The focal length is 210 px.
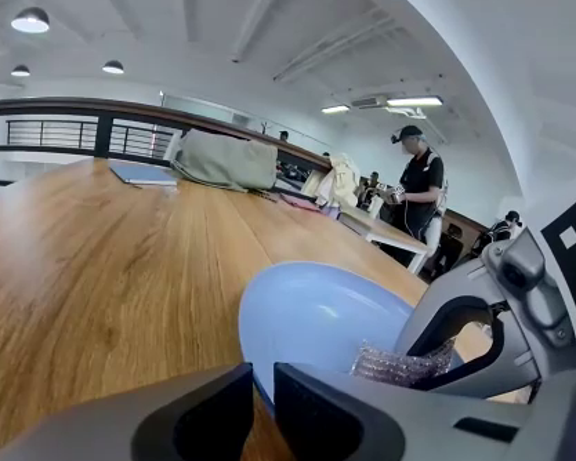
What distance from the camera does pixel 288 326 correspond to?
16.3 cm

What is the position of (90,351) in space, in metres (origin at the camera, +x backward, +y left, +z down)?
(-0.084, 0.126, 0.073)

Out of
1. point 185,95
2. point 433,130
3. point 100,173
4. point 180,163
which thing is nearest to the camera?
point 100,173

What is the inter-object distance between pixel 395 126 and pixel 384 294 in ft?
18.198

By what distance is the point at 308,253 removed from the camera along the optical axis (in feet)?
1.293

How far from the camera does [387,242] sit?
1288 mm

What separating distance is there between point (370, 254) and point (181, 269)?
502mm

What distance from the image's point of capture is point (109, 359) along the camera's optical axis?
8.7 centimetres

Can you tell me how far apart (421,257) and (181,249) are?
1773 mm

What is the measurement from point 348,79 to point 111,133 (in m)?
4.843

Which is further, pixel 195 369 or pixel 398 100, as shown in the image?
pixel 398 100

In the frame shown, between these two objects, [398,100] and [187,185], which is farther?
[398,100]

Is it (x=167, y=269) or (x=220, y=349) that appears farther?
(x=167, y=269)

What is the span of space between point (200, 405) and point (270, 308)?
11.5 centimetres

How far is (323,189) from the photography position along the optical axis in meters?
1.120

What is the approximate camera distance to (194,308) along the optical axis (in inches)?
6.34

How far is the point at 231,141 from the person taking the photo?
691 millimetres

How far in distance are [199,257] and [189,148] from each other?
1.742 ft

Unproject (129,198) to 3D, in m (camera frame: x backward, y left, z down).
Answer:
(-0.337, 0.301, -0.072)

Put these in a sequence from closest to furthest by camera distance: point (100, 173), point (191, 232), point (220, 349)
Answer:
point (220, 349), point (191, 232), point (100, 173)

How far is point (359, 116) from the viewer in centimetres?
527.4

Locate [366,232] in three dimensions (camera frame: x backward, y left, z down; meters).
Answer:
(-1.209, -0.466, 0.006)

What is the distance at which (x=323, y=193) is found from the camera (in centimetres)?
112.3
